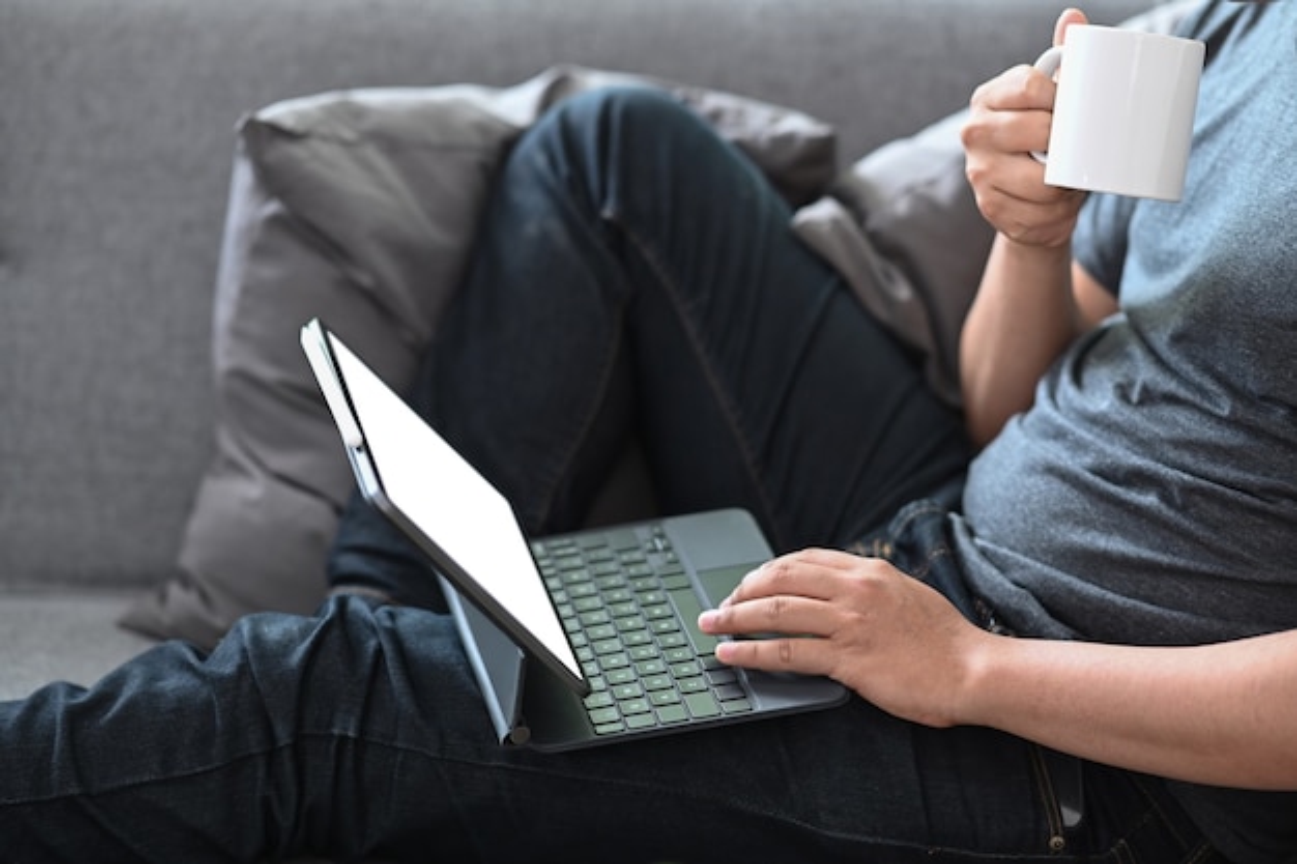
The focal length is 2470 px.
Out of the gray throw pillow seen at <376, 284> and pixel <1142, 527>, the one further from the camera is the gray throw pillow seen at <376, 284>.
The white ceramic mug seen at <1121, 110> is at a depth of 140 centimeters.
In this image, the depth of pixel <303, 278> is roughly 181 centimeters.
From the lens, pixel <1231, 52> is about 161 centimeters away.
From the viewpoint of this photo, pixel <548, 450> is 169 centimeters away.
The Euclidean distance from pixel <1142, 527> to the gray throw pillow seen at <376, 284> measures 61 centimeters.
